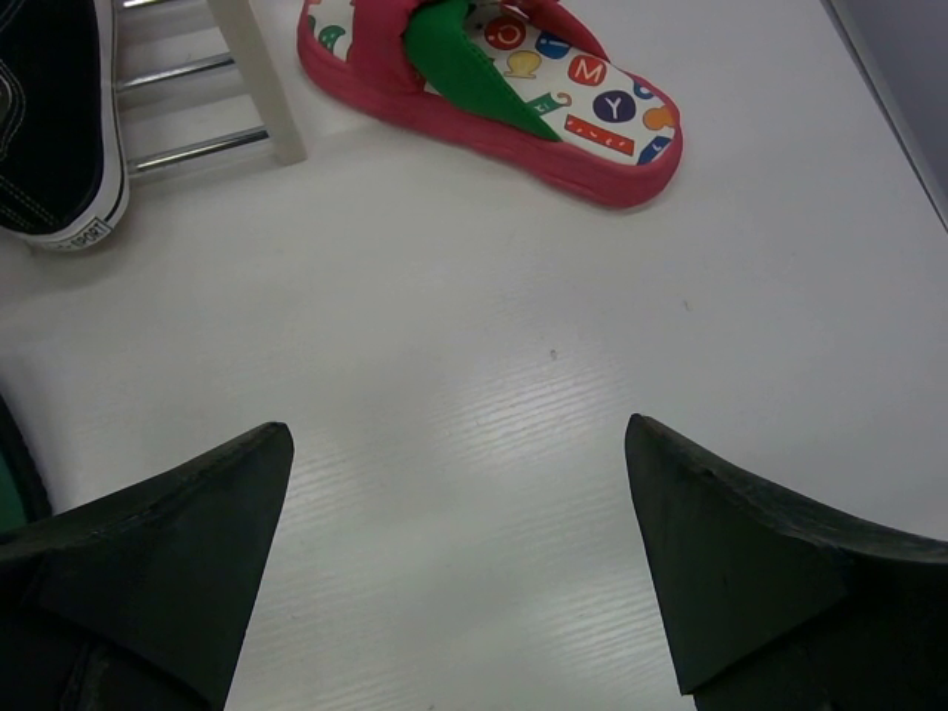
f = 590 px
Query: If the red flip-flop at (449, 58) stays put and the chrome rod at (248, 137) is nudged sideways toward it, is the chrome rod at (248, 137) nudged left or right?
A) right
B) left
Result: A
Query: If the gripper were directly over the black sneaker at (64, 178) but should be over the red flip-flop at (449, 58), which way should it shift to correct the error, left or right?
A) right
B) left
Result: A
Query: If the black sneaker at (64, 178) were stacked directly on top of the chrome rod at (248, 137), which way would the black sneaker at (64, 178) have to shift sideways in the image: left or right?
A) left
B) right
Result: B
